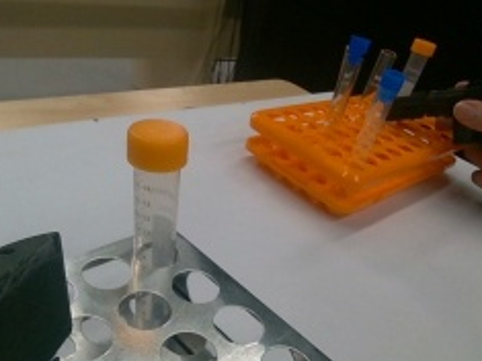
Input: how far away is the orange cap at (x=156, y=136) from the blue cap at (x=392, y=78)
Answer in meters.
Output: 0.223 m
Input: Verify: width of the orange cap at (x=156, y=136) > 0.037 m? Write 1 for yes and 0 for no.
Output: 0
